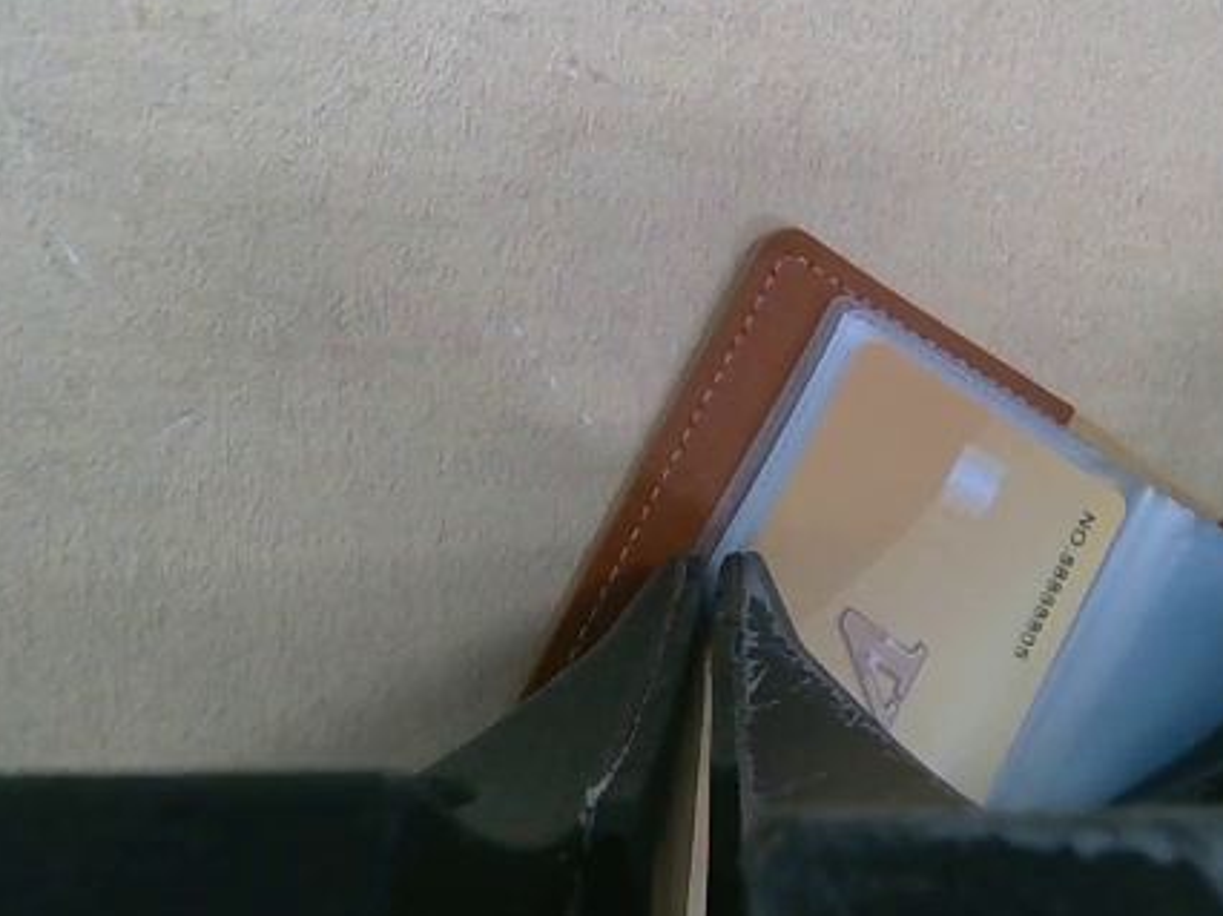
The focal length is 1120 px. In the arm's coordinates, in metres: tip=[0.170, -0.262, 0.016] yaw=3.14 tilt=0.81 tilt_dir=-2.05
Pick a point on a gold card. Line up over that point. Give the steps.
Gold card: at (934, 541)
Where the gripper would land: (685, 561)
Error right in the image ≈ 0.036 m
Error up in the image ≈ 0.001 m
Image right, in the arm's axes = (cos(yaw), sin(yaw)) = (cos(3.14), sin(3.14)) = (-1.000, 0.002)
Image up, in the arm's axes = (-sin(yaw), cos(yaw)) = (-0.002, -1.000)
Move = error right × image right + error up × image up = 0.036 × (-1.000, 0.002) + 0.001 × (-0.002, -1.000) = (-0.036, -0.001) m
New position = tip + move = (0.170, -0.262) + (-0.036, -0.001) = (0.134, -0.263) m
Distance to move = √((-0.036)² + (-0.001)²) = 0.036 m
Lined up already (within 0.02 m)? 0.036 ≥ 0.02, so no
